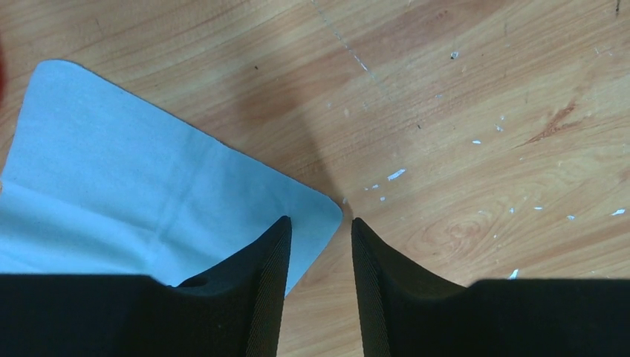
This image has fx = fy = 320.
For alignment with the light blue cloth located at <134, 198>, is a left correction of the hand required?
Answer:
Yes
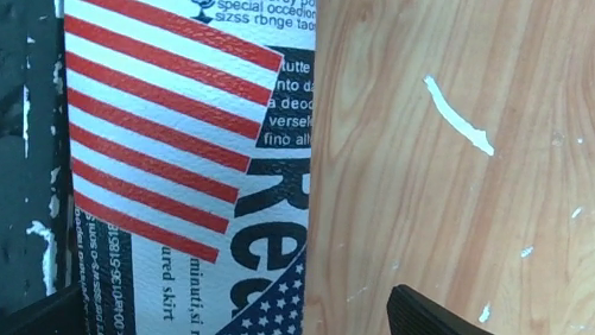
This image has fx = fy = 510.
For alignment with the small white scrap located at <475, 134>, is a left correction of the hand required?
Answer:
No
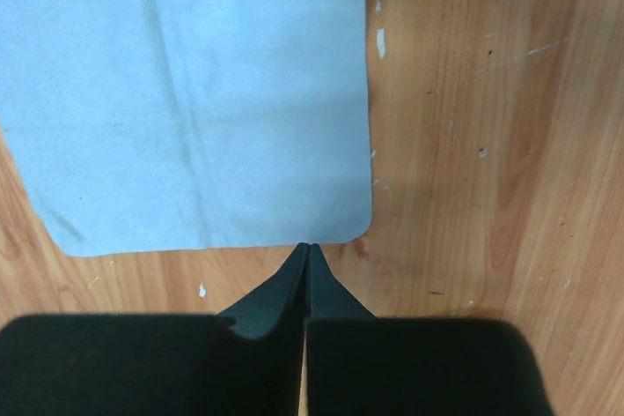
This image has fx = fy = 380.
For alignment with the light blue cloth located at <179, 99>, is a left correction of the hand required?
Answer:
Yes
